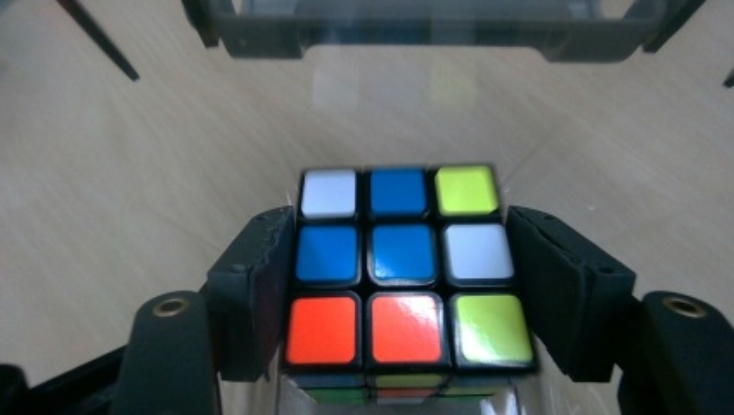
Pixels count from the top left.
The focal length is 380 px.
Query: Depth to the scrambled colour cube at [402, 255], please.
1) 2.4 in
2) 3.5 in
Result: 2) 3.5 in
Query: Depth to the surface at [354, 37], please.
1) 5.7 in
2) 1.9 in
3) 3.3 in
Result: 3) 3.3 in
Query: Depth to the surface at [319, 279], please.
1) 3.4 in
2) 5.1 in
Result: 1) 3.4 in
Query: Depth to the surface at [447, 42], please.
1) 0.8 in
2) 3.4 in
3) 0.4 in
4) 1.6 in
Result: 2) 3.4 in
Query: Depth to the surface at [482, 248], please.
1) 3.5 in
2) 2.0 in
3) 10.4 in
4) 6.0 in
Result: 1) 3.5 in
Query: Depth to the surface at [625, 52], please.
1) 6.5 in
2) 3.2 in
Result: 2) 3.2 in
